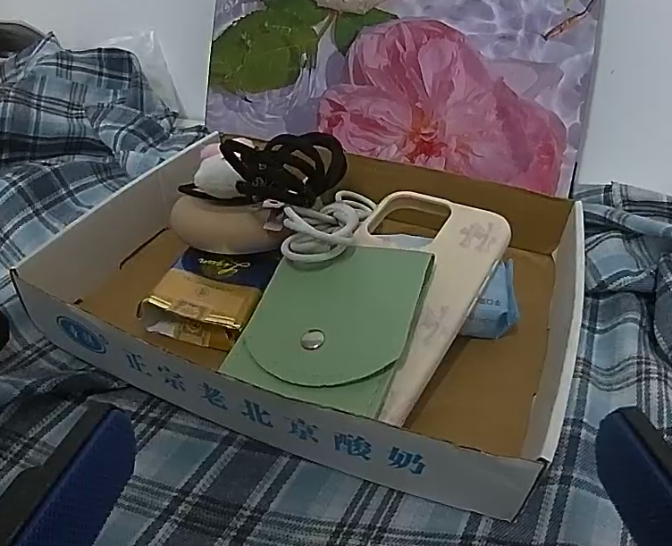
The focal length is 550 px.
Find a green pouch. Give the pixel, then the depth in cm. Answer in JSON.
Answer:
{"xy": [336, 323], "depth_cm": 22.0}

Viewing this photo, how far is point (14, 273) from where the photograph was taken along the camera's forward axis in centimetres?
22.6

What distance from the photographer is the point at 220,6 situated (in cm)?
40.5

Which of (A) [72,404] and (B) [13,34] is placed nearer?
(A) [72,404]

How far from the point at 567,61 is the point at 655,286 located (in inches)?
6.04

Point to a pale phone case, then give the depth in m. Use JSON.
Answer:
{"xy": [452, 279], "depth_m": 0.239}

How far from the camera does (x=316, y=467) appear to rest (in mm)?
198

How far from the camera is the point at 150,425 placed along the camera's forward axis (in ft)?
0.699

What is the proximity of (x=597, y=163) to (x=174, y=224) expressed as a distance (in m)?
0.322

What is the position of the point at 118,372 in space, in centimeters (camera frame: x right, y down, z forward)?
(-9.5, 4.4, 22.5)

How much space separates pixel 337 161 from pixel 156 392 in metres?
0.144

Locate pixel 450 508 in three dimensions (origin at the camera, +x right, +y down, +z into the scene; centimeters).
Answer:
(4.0, 8.5, 18.1)

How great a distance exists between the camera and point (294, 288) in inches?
9.37

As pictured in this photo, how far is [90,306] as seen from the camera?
10.64 inches

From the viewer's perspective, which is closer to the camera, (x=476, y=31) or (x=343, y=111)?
(x=476, y=31)

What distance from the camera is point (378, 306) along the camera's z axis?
222 mm

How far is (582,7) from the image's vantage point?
0.953ft

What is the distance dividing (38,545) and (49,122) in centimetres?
41.9
